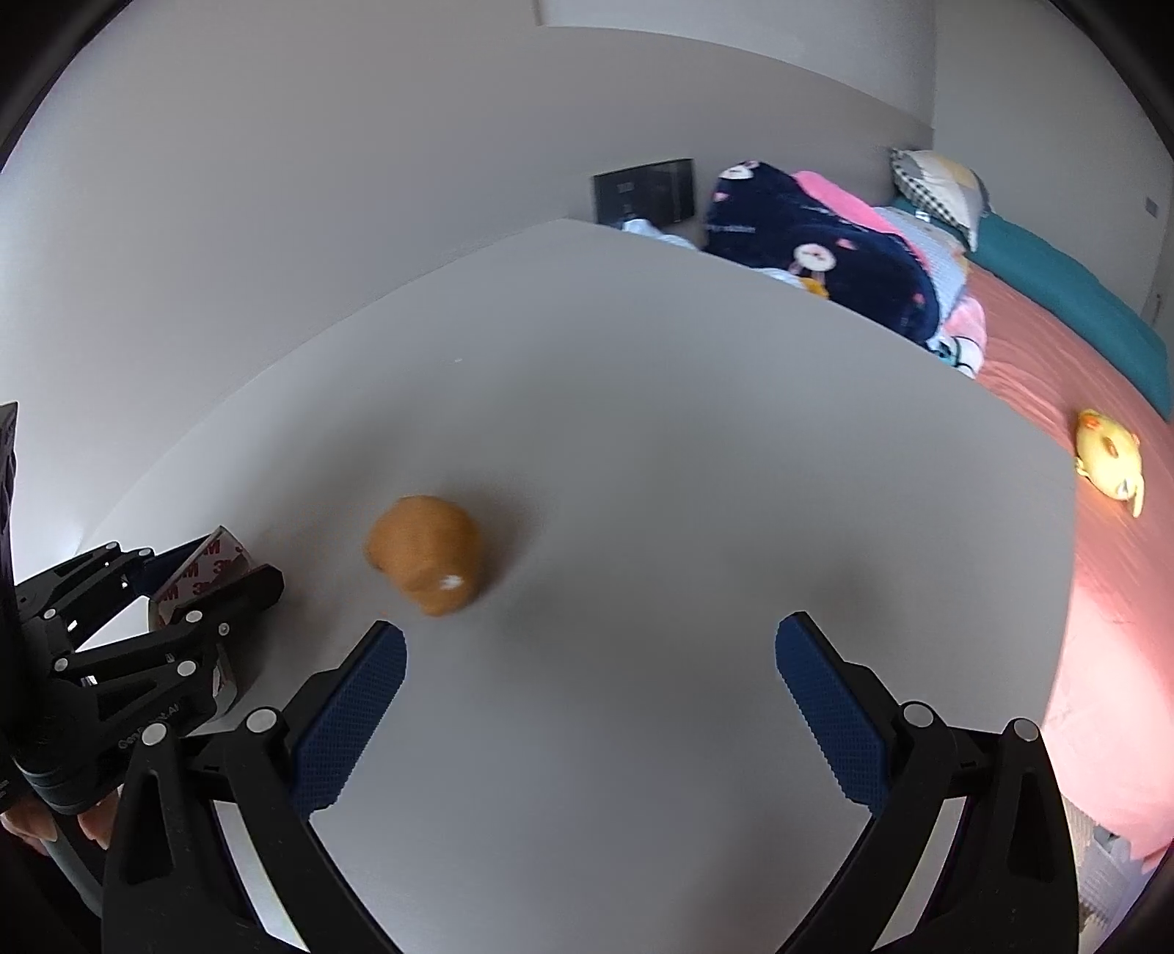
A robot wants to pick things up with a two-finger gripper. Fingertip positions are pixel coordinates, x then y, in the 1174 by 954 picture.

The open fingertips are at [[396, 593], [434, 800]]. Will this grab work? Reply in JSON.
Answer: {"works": false, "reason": "finger_hits_object"}

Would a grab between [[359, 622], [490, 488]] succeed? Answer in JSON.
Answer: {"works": true}

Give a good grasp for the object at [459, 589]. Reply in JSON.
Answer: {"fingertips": [[372, 611], [502, 514]]}

